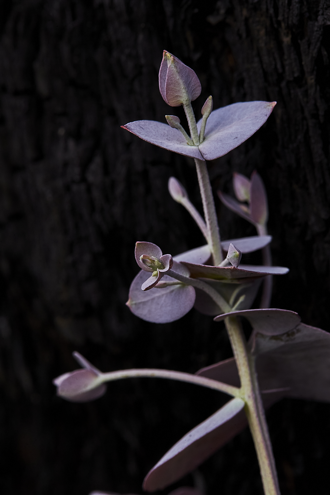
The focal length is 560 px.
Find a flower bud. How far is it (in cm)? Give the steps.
Position in the image: (177, 81)
Endpoints: (164, 50), (188, 103)
Span in pixels = sqrt((188 - 164)^2 + (103 - 50)^2) = 58 px
Physical span: about 1.6 cm
Depth = focal length * physical span / span in pixels = 560 * 1.6 / 58 = 15.4 cm
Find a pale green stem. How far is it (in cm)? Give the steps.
Position in the image: (170, 376)
Endpoints: (102, 373), (239, 389)
Span in pixels = sqrt((239 - 102)^2 + (389 - 373)^2) = 138 px
Physical span: about 4.4 cm
Depth = focal length * physical span / span in pixels = 560 * 4.4 / 138 = 17.9 cm
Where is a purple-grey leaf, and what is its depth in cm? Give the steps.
Position in the image: (232, 271)
Endpoints: (181, 263), (287, 271)
Span in pixels = sqrt((287 - 181)^2 + (271 - 263)^2) = 106 px
Physical span: about 3.1 cm
Depth = focal length * physical span / span in pixels = 560 * 3.1 / 106 = 16.4 cm
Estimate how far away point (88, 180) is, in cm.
24.7
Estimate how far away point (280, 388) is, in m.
0.199
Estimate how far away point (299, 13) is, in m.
0.187
